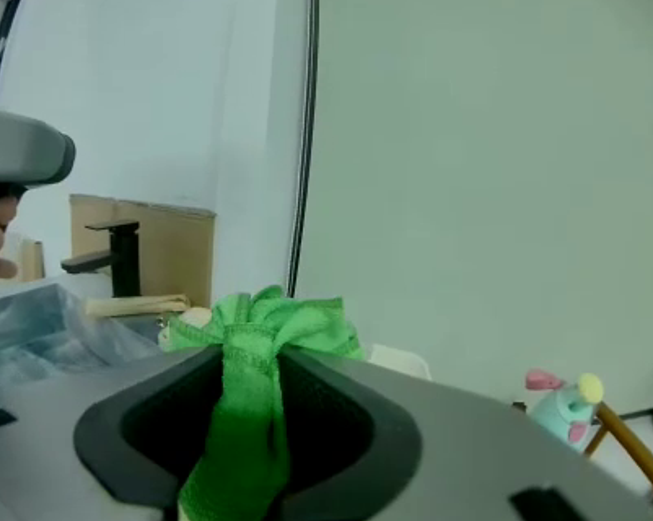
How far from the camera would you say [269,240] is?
0.48 m

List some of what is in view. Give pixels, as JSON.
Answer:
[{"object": "bright green towel", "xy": [238, 451]}]

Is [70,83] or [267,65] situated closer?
[267,65]

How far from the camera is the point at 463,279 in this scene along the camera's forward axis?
0.60m

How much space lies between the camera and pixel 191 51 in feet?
1.22

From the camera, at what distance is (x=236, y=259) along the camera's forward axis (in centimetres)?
43.4

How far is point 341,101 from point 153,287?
635 mm

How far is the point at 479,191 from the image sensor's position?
55.3cm

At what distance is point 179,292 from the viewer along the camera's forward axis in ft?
1.51

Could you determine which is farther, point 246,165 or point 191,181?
point 191,181

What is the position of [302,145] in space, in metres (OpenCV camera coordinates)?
(-0.050, -0.279, 0.559)

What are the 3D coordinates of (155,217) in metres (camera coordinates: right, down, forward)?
(-0.362, -0.085, 0.434)

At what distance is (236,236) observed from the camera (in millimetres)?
424

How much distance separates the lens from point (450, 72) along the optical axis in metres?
0.49

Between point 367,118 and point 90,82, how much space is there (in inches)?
34.37

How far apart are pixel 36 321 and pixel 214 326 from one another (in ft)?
2.11

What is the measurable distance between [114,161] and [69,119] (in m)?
0.38

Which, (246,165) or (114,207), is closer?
(246,165)
